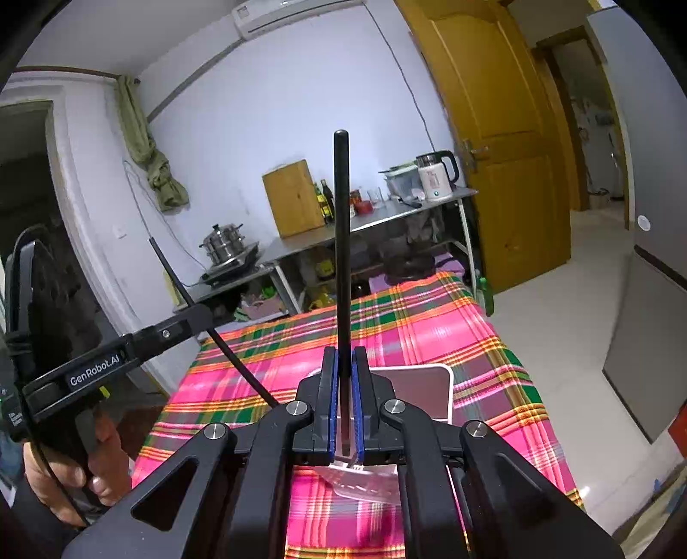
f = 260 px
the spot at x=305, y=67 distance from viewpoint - 1.2m
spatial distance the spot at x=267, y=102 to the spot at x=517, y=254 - 1.9m
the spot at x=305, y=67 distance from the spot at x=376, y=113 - 0.6m
